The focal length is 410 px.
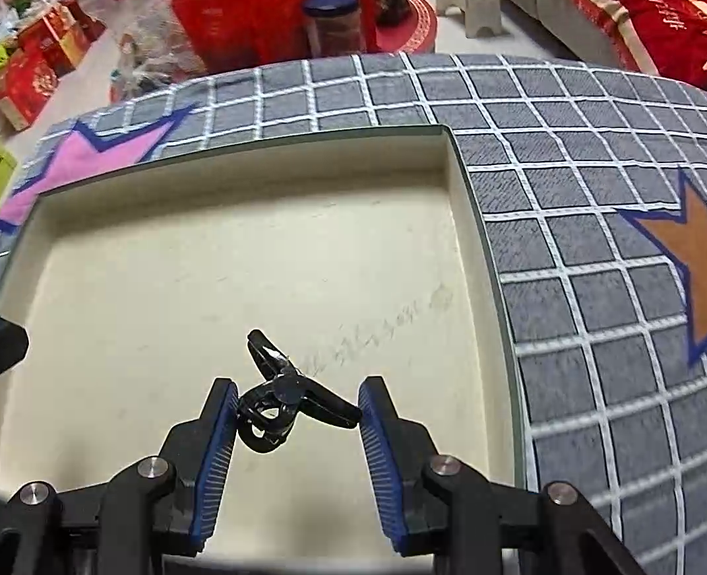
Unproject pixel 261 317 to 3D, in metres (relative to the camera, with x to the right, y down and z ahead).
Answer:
(-0.045, 0.015, 0.197)

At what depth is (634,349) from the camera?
0.175 meters

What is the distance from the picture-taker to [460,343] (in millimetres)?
184

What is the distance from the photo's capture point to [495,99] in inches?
10.92

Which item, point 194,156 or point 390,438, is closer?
point 390,438

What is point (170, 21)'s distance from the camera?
1.880 feet

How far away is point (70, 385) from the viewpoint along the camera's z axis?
186 millimetres

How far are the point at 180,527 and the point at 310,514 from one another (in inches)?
4.23

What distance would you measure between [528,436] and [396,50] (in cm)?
72.0

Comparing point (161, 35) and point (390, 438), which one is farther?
point (161, 35)

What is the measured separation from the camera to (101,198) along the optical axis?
0.765ft

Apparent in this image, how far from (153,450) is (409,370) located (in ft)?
0.420

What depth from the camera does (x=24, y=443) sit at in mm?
169

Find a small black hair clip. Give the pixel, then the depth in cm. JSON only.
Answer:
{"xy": [286, 395], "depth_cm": 11.7}

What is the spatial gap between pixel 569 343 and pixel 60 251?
0.331 meters

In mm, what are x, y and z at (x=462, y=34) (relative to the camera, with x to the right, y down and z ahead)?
(461, -976, 1328)

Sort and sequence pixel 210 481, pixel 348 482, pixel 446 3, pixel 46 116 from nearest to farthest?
1. pixel 210 481
2. pixel 348 482
3. pixel 446 3
4. pixel 46 116

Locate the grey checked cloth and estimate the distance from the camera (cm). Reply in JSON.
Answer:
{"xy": [603, 313], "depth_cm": 18.7}

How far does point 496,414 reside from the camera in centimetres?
16.2
